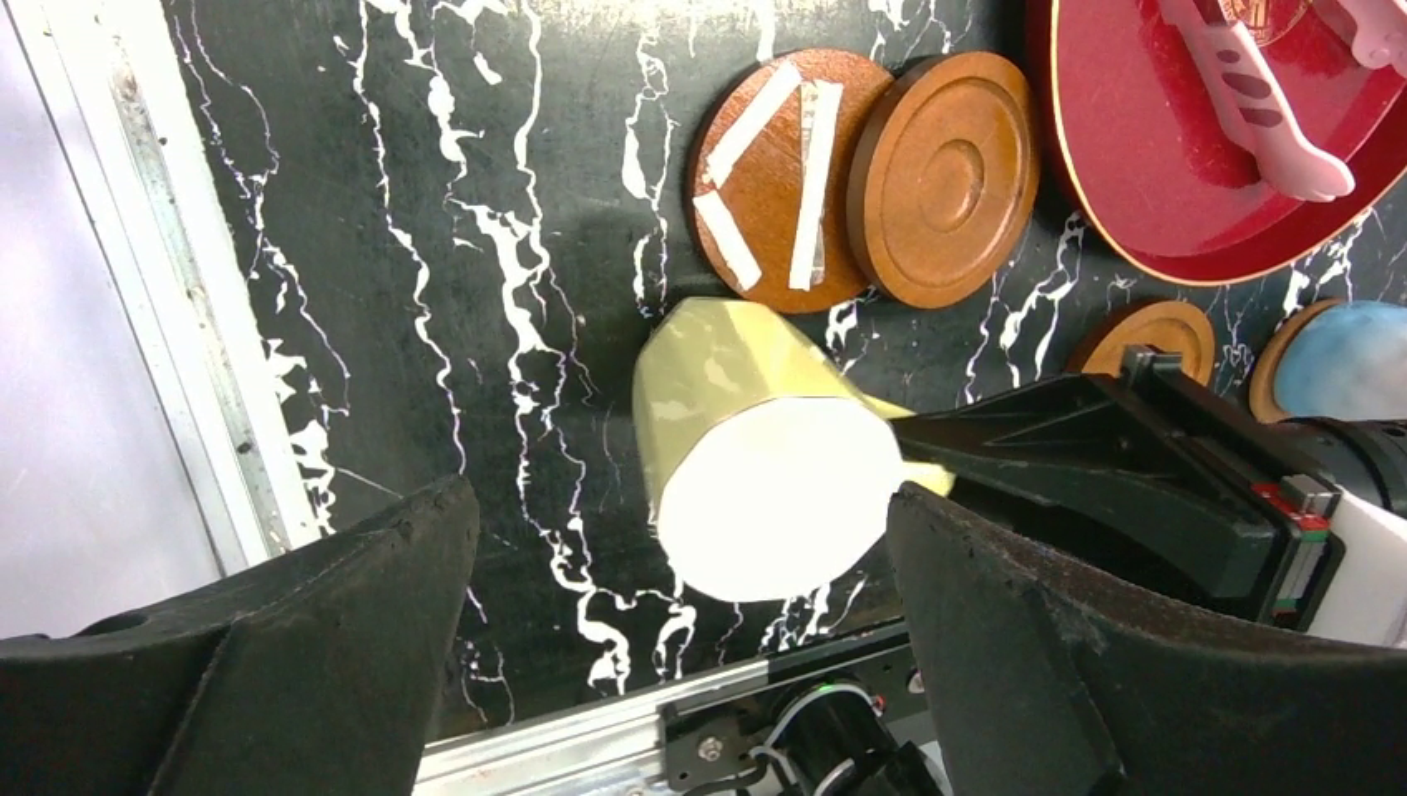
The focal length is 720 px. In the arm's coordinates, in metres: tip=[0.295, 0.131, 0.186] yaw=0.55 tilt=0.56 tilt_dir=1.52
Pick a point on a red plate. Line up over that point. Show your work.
Red plate: pixel (1170, 191)
Where the gripper would land: (546, 285)
Error right in the picture ≈ 0.330 m
Error up in the picture ≈ 0.026 m
Picture right, in the arm's axes = (cos(yaw), sin(yaw)) = (cos(0.55), sin(0.55)) = (0.853, 0.523)
Picture up, in the arm's axes = (-sin(yaw), cos(yaw)) = (-0.523, 0.853)
Move = error right · picture right + error up · picture up = 0.330 · (0.853, 0.523) + 0.026 · (-0.523, 0.853) = (0.268, 0.195) m
Goal = tip + move = (0.295, 0.131) + (0.268, 0.195) = (0.563, 0.326) m
Length of the move = √(0.268² + 0.195²) = 0.331 m
Already lined up (within 0.02 m)? 0.331 ≥ 0.02, so no
